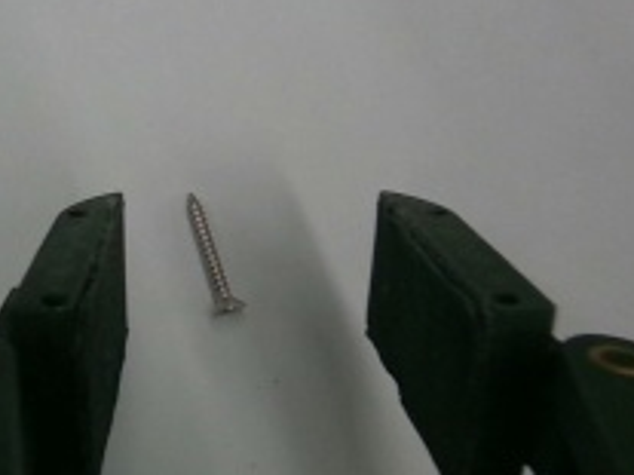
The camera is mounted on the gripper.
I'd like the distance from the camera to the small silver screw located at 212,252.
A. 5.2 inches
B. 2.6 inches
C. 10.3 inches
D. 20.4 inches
A
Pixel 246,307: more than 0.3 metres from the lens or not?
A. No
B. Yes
A
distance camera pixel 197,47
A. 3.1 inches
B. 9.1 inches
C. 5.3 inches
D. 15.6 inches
C
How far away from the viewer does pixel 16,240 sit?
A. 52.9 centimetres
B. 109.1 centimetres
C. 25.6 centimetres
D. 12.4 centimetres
D
